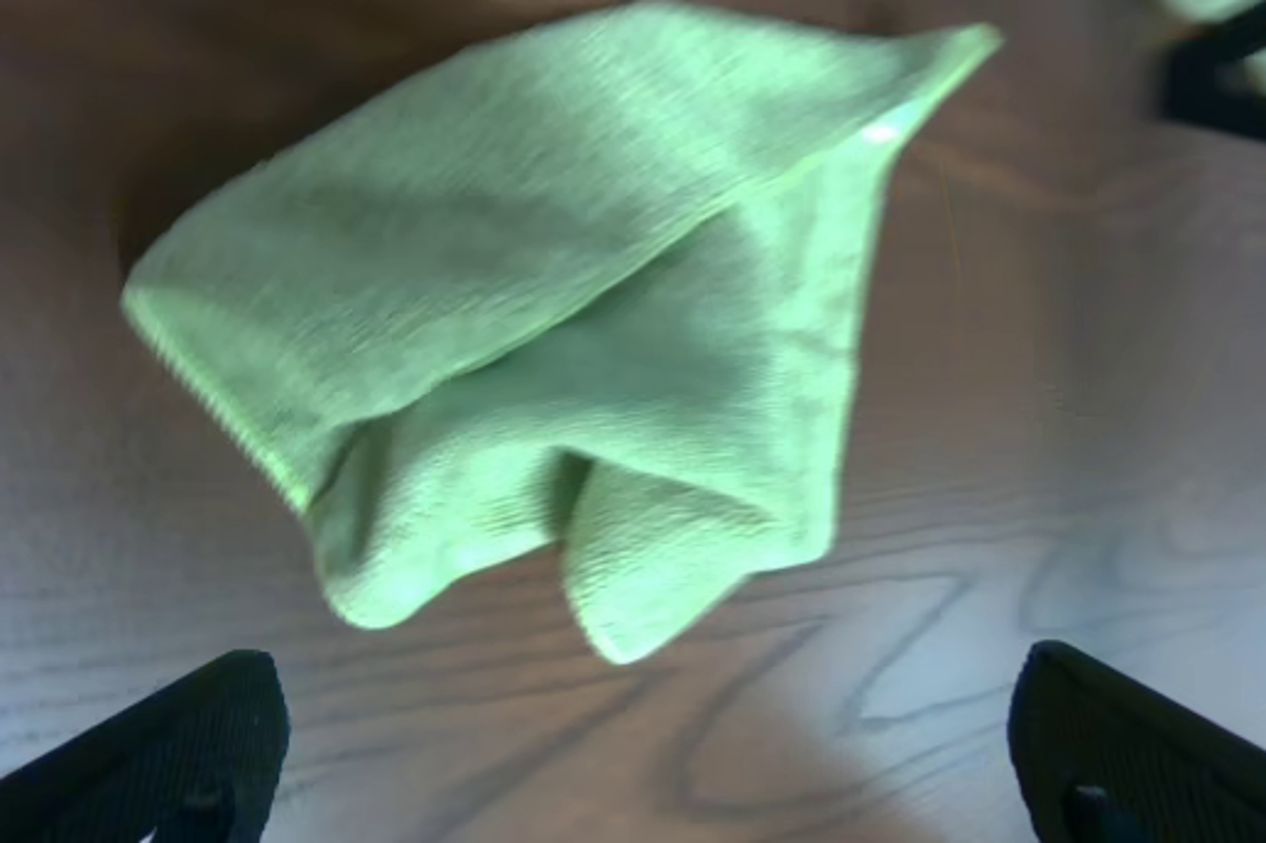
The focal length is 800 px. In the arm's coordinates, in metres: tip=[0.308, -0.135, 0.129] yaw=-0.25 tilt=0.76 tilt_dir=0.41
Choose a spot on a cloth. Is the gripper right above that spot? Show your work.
Cloth: pixel (505, 312)
Going straight down, the gripper lands at: (332, 532)
Error right in the image ~ 0.034 m
Error up in the image ~ 0.053 m
Image right, in the arm's axes = (cos(yaw), sin(yaw)) = (cos(-0.25), sin(-0.25)) = (0.969, -0.247)
Image up, in the arm's axes = (-sin(yaw), cos(yaw)) = (0.247, 0.969)
Move = error right * image right + error up * image up = 0.034 * (0.969, -0.247) + 0.053 * (0.247, 0.969) = (0.046, 0.043) m
Goal = tip + move = (0.308, -0.135) + (0.046, 0.043) = (0.354, -0.092) m
Length of the move = sqrt(0.046**2 + 0.043**2) = 0.063 m
Lined up (within 0.02 m)? 0.063 >= 0.02, so no
